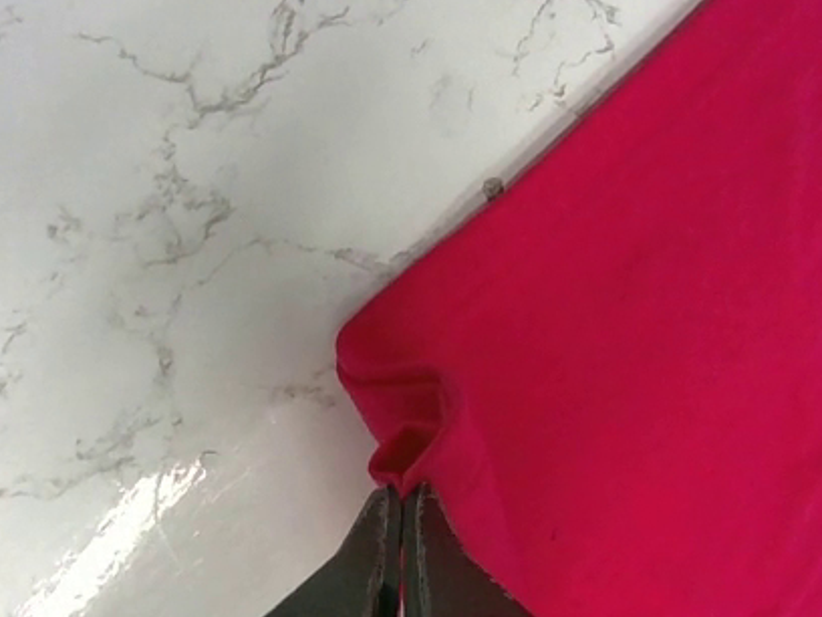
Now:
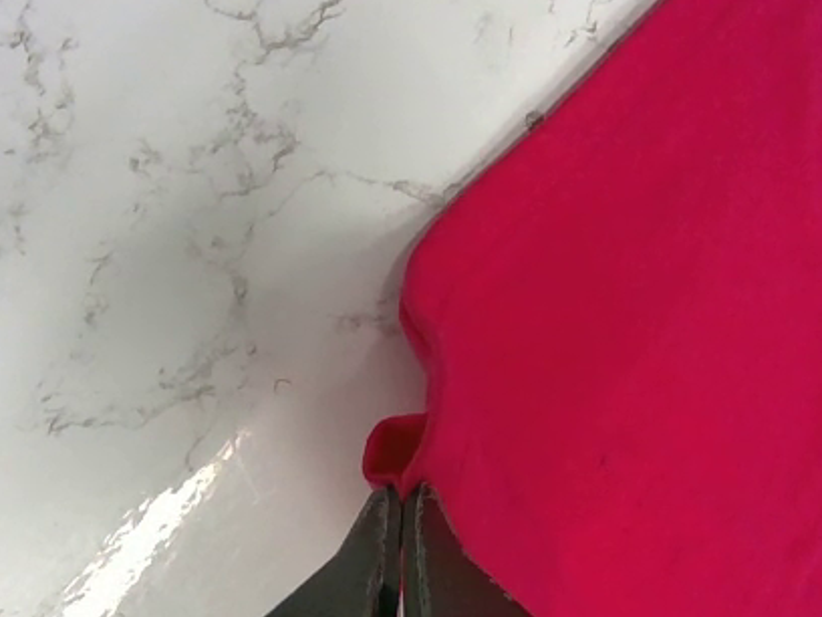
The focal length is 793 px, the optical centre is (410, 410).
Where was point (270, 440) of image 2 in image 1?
[195, 511]
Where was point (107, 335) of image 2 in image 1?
[20, 406]
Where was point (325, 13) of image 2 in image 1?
[266, 75]
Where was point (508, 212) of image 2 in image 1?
[460, 282]
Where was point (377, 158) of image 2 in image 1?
[319, 225]
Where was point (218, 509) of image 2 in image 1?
[137, 579]
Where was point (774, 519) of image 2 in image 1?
[735, 590]
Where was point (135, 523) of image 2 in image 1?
[48, 593]
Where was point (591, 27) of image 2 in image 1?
[559, 91]
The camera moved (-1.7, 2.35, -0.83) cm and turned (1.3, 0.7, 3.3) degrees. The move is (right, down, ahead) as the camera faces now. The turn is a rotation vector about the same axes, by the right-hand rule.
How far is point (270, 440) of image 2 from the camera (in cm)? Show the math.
In image 1: (195, 511)
Lens distortion: small
With the camera's turn undone = (195, 511) rotated by (-1.3, -0.7, -3.3) degrees = (191, 542)
Parallax in y = 542 − 440 = 102 px
Pixels from centre = 542 − 410 = 132 px
Depth = (focal length × move down − pixels from centre × move ahead) / parallax = (793 × 2.35 − 132 × (-0.83)) / 102 = (1863.55 − (-109.56)) / 102 = 1973.11 / 102 = 19.3 cm
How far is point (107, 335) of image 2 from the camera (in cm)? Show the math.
In image 1: (20, 406)
Lens distortion: small
With the camera's turn undone = (20, 406) rotated by (-1.3, -0.7, -3.3) degrees = (9, 447)
Parallax in y = 447 − 335 = 112 px
Pixels from centre = 447 − 410 = 37 px
Depth = (focal length × move down − pixels from centre × move ahead) / parallax = (793 × 2.35 − 37 × (-0.83)) / 112 = (1863.55 − (-30.71)) / 112 = 1894.26 / 112 = 16.9 cm
